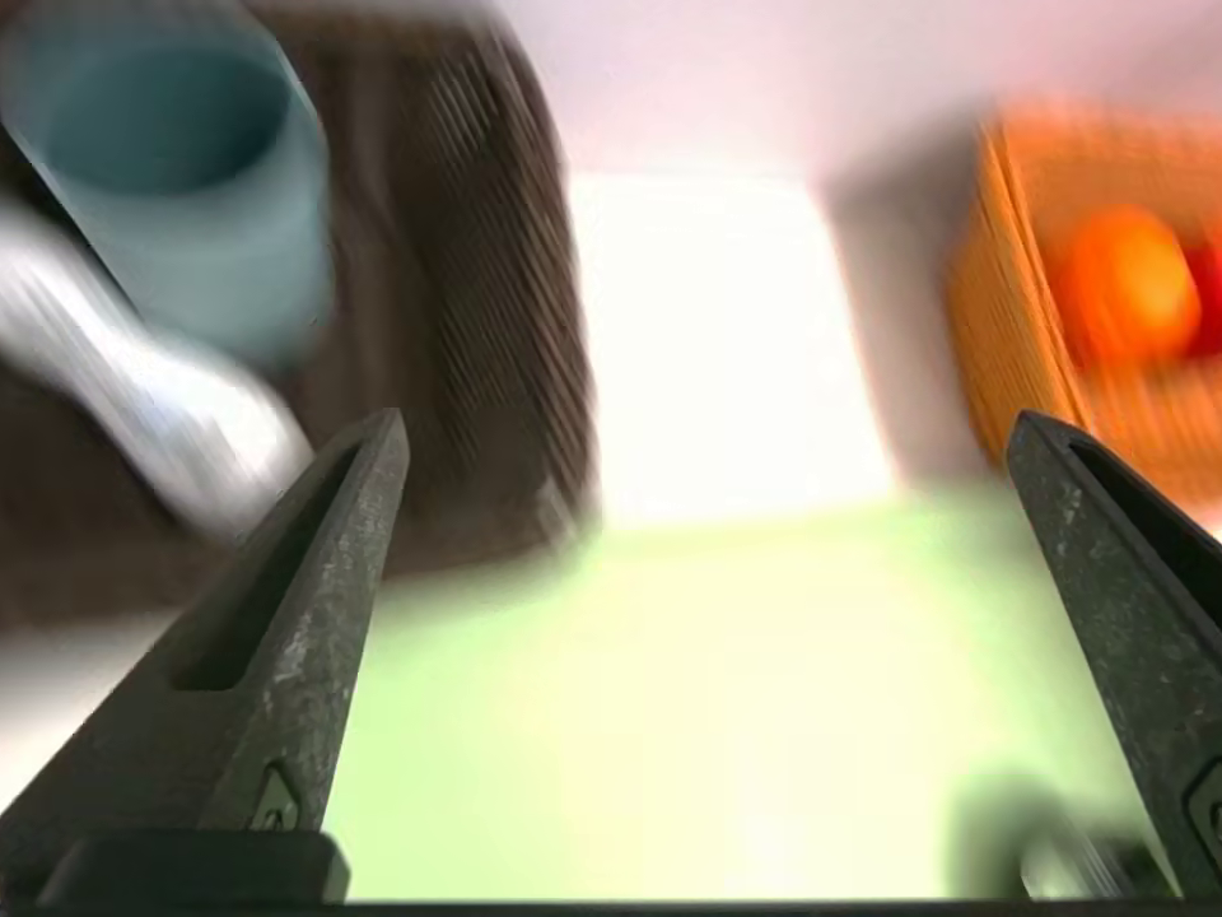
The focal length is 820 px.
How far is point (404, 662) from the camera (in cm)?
31.6
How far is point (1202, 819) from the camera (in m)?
0.08
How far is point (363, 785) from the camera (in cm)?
30.0
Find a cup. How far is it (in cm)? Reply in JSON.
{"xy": [153, 103], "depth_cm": 26.0}
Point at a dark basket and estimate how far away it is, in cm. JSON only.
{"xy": [0, 530], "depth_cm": 28.4}
